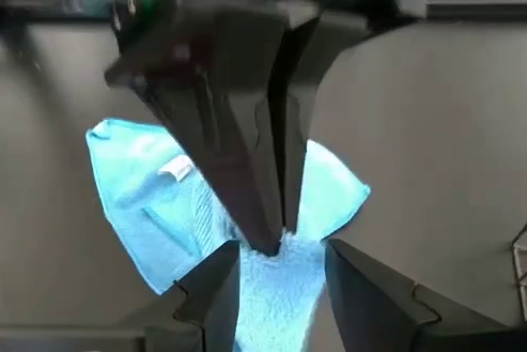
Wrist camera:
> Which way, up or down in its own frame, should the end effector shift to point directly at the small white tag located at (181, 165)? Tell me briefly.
Move the gripper down.
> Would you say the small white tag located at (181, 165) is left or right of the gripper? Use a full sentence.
Compared with the jaws, the small white tag located at (181, 165) is off to the left.
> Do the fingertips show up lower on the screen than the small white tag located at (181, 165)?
Yes.
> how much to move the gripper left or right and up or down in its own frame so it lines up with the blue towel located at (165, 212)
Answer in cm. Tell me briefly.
You'd move 7.7 cm to the left and 5.4 cm down.
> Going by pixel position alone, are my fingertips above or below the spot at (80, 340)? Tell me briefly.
The fingertips appear above the spot at (80, 340) in the photo.
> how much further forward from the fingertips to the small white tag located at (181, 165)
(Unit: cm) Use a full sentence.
Projected onto the approach axis, the distance from the fingertips to the small white tag located at (181, 165) comes to 18.3 cm.
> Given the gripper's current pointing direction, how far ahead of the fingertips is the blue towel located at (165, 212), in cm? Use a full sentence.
Moving straight along its axis, the tool tip reaches the level of the blue towel located at (165, 212) after 15.7 cm.
